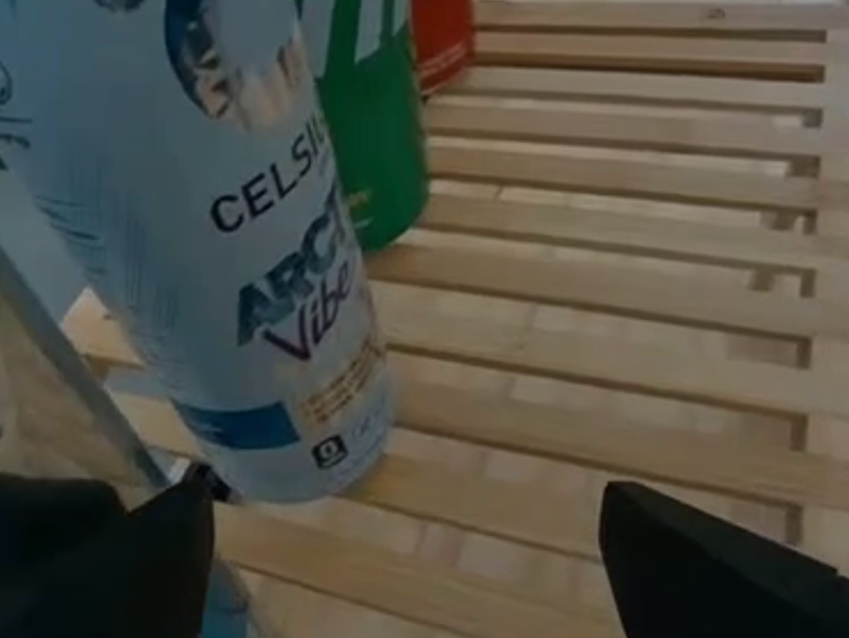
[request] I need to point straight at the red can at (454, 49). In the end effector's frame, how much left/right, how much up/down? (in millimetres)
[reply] right 29 millimetres / up 83 millimetres
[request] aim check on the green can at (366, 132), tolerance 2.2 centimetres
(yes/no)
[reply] no
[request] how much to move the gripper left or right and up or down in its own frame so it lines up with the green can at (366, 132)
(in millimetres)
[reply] left 7 millimetres / up 52 millimetres
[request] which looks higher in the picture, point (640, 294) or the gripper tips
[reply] point (640, 294)
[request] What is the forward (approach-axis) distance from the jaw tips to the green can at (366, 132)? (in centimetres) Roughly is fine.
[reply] approximately 13 centimetres
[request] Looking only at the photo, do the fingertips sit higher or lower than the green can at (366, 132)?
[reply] lower
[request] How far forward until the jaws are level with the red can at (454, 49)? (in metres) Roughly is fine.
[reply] approximately 0.23 metres
